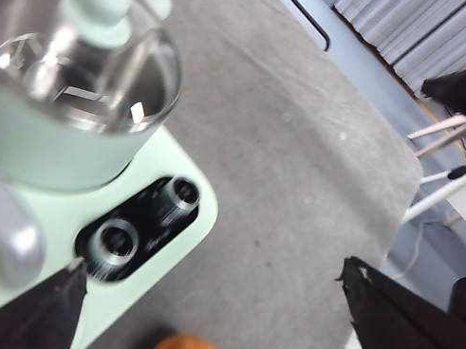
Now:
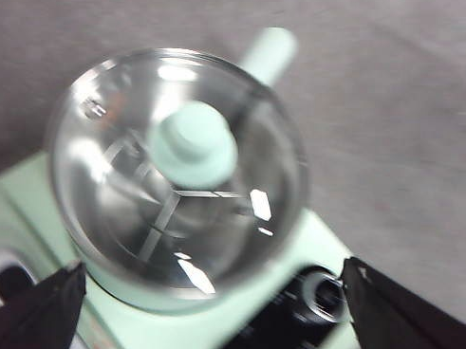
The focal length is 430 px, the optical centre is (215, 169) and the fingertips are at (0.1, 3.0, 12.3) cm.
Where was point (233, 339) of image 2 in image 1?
[102, 215]
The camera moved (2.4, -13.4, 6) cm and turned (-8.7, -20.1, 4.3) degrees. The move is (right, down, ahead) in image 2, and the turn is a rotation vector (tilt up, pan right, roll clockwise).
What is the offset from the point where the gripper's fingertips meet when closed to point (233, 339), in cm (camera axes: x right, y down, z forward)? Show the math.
Match in image 1: (102, 215)
Lens distortion: small
Corrected for the turn = (102, 215) rotated by (8.7, 20.1, -4.3) degrees = (257, 151)
Parallax in y = 151 − 339 = -188 px
Pixels from centre = 151 − 169 = -18 px
Depth = (focal length × move down − pixels from centre × move ahead) ÷ parallax = (430 × (-13.4) − (-18) × 6) ÷ (-188) = (-5762 − (-108)) ÷ (-188) = -5654 ÷ (-188) = 30.1 cm
Right of the camera = (x − centre x) × depth ÷ focal length = (233 − 215) × 30.1 ÷ 430 = 1.3 cm
Down from the camera = (y − centre y) × depth ÷ focal length = (339 − 169) × 30.1 ÷ 430 = 11.9 cm
From the fingertips = (right, down, depth) − fingertips = (1.3, 11.9, 30.1) − (0.1, 3.0, 12.3) = (1.2, 8.9, 17.8) cm
Between the fingers? no
